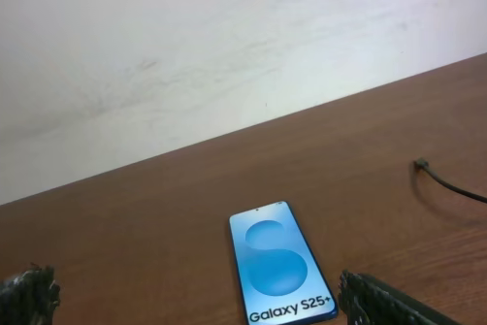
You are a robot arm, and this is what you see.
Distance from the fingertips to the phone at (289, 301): 210 mm.
